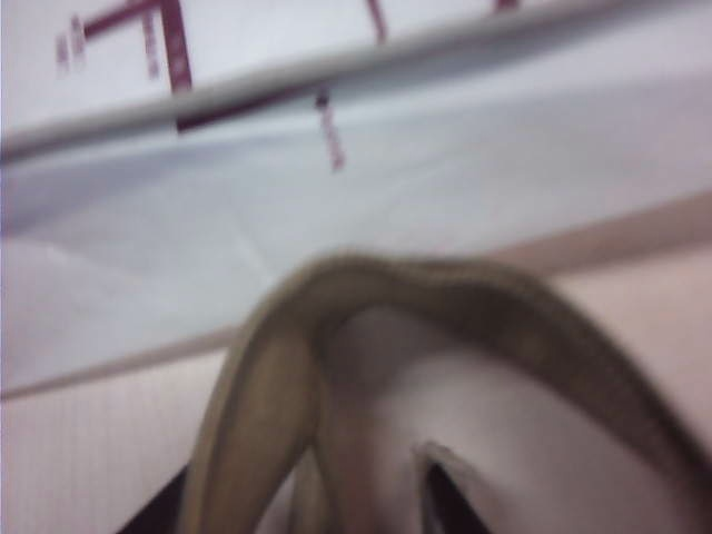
[INFO] the surface at (582, 233) observed depth: 12.0 cm
[INFO] the surface at (631, 134) depth: 11.6 cm
[INFO] camera-to-surface at (342, 354) distance: 13.0 cm
[INFO] the surface at (238, 267) z distance from camera: 13.5 cm
[INFO] the surface at (669, 249) or the surface at (75, 356) in front: The surface at (669, 249)
[INFO] depth at the surface at (56, 503): 13.2 cm
